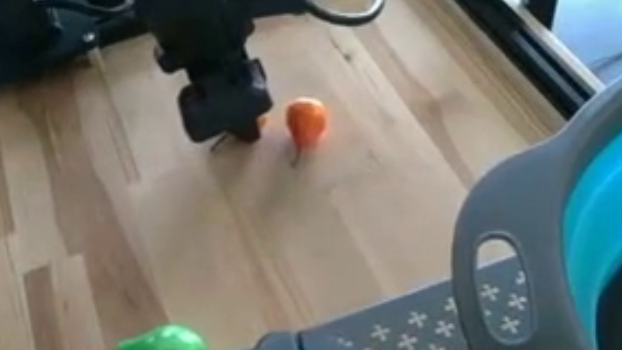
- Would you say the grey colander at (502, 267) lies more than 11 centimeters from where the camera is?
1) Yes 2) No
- 1) Yes
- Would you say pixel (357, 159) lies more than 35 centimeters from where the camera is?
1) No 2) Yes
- 2) Yes
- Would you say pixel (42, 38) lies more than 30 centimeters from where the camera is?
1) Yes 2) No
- 1) Yes
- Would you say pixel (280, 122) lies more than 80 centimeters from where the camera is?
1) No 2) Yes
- 1) No
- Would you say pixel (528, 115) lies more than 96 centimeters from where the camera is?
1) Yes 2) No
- 2) No
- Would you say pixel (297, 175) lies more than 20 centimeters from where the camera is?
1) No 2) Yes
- 2) Yes
